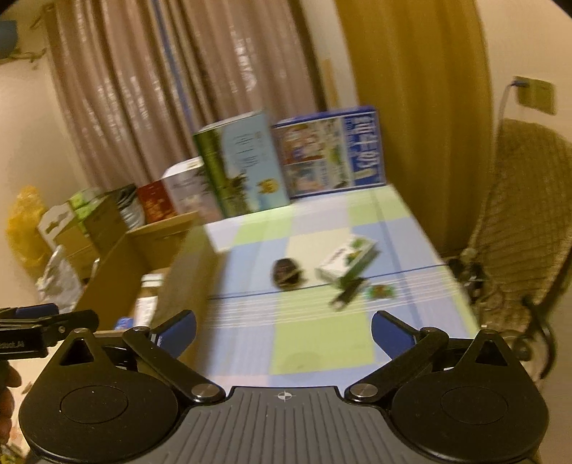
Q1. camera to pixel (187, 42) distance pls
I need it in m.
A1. 1.225

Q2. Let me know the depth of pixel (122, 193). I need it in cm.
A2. 152.3

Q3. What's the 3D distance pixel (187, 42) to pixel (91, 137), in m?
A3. 1.019

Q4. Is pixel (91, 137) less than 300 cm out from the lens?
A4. Yes

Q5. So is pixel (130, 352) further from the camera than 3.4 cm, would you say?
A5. Yes

